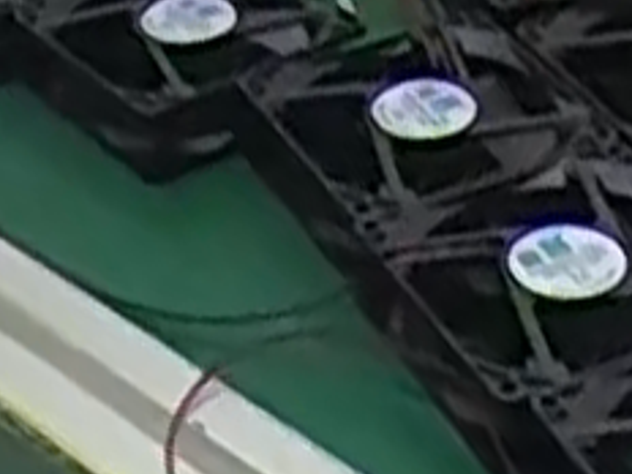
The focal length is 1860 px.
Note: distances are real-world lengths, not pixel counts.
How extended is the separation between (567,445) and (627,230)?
0.082m

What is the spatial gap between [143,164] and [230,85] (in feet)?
0.124

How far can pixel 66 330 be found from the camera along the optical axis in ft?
1.759

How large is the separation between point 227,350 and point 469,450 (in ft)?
0.233

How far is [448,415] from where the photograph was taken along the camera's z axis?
0.445 metres

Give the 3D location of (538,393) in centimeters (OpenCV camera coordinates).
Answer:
(5.0, 3.5, 41.7)

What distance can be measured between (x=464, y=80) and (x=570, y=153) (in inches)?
1.90

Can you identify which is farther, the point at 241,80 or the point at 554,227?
the point at 241,80

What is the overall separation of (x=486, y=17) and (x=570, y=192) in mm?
91

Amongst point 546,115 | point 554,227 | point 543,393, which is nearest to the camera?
point 543,393

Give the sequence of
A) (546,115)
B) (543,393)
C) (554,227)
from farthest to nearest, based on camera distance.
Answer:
1. (546,115)
2. (554,227)
3. (543,393)

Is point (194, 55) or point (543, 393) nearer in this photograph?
point (543, 393)

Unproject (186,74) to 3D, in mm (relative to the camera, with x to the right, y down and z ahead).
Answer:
(-37, -47, 538)

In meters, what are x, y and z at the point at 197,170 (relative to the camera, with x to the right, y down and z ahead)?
(-0.035, -0.020, 0.554)

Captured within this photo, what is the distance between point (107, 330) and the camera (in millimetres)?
543

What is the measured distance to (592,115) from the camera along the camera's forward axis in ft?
1.683

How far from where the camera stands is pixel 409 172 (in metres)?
0.491

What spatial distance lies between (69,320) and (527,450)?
16.9 centimetres

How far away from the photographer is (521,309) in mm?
446

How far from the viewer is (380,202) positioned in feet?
1.571

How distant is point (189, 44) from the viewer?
55.6 cm

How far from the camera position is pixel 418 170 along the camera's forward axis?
0.495m
